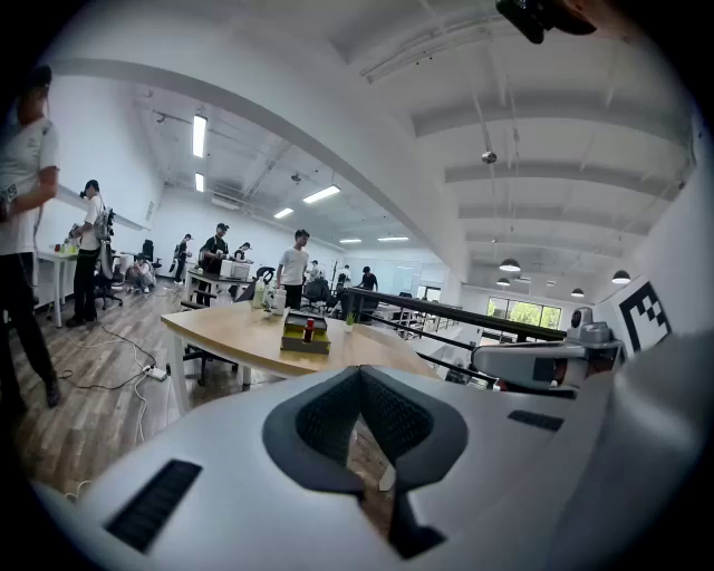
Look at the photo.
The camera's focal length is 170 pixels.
<question>Determine whether the spot at <368, 329> is positioned at a distance of less than 0.61 metres from the camera.</question>
<answer>No</answer>
<question>What's the depth of the spot at <277, 161> in this frame (metres)?</question>
<answer>Depth: 3.09 metres.</answer>
<question>is the camera less than 4 metres away from the spot at <423, 157></question>
<answer>Yes</answer>
<question>Could you estimate how far the spot at <365, 178> is from the camera (metres)?</question>
<answer>Estimated at 1.59 metres.</answer>
<question>I'd like the distance from the camera to the spot at <208, 312>. (Unit: metres)</question>
<answer>Roughly 0.69 metres.</answer>
